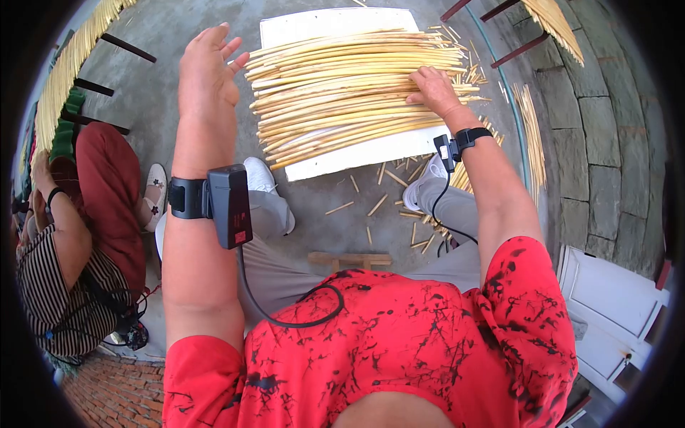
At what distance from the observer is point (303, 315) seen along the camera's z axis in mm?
211

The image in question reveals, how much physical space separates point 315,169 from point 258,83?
22.7 centimetres

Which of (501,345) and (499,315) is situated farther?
(499,315)

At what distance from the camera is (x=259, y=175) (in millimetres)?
610

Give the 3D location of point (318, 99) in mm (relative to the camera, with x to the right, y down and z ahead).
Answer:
(-51, -223, 398)

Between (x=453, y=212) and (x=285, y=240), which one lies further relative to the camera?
(x=285, y=240)

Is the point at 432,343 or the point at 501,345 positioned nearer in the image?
the point at 501,345

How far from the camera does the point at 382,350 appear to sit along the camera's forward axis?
18.4cm

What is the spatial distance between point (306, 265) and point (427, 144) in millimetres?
523

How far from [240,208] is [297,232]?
0.545 metres

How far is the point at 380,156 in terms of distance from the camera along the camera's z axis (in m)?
0.461

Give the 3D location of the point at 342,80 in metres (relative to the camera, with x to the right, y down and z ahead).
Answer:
(-0.003, -0.274, 0.400)

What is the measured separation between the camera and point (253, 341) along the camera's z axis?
0.617 ft

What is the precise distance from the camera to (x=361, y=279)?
0.364 m

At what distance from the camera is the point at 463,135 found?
31.3 centimetres

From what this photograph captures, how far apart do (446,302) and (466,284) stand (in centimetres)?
21.8

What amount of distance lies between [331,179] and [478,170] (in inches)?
18.42

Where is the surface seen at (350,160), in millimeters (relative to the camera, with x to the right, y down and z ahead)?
(13, -107, 453)

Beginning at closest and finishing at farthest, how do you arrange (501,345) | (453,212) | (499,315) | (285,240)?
(501,345)
(499,315)
(453,212)
(285,240)

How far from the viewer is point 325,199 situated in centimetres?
70.0

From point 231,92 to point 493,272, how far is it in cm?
34.1

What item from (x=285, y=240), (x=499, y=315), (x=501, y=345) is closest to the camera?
(x=501, y=345)

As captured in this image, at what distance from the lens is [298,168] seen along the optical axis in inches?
17.54
